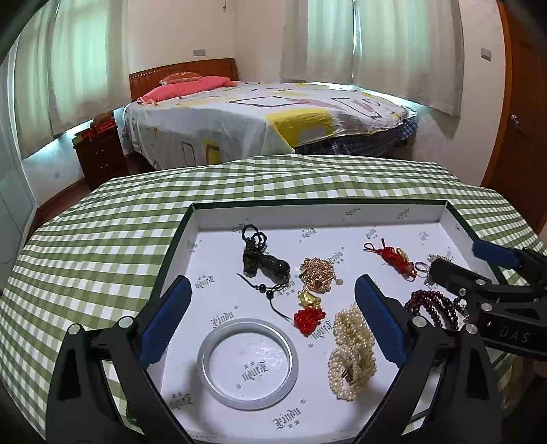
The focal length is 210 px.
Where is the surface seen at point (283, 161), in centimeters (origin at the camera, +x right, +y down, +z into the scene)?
(1.8, -11.4, 39.7)

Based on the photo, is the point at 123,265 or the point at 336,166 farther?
the point at 336,166

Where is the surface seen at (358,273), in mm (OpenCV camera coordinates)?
(79, 50, 182)

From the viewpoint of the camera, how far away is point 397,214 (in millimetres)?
228

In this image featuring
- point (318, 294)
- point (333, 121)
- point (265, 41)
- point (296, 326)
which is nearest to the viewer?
point (296, 326)

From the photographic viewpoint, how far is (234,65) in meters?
2.18

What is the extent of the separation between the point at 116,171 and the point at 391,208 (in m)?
2.11

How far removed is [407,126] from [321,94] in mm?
644

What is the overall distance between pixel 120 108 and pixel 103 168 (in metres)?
0.65

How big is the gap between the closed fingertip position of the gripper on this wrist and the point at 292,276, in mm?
58

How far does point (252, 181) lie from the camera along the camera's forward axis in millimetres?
320

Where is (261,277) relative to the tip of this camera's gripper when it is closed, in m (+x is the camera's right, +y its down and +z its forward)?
(-0.011, 0.016, 0.052)

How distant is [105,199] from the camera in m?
0.30

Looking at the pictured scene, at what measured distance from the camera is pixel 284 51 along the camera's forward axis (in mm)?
1592

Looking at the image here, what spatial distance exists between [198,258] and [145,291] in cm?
6.6

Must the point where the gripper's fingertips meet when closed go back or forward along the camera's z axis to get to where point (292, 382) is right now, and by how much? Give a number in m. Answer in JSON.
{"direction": "back", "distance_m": 0.020}

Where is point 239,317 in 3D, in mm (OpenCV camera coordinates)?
(-27, 77, 153)

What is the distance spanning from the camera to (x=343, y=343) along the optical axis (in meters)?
0.13

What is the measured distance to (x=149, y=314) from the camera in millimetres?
74

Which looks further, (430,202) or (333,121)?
(333,121)

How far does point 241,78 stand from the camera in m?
2.27

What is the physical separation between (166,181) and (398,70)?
1.65 meters

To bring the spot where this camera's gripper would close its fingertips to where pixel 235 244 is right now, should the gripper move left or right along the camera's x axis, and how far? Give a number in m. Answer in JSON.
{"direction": "left", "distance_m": 0.040}

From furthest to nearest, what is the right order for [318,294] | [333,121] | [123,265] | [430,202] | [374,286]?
[333,121] > [430,202] > [123,265] > [318,294] > [374,286]

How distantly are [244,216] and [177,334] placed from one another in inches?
5.37

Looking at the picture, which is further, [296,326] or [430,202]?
[430,202]

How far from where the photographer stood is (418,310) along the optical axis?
13.8cm
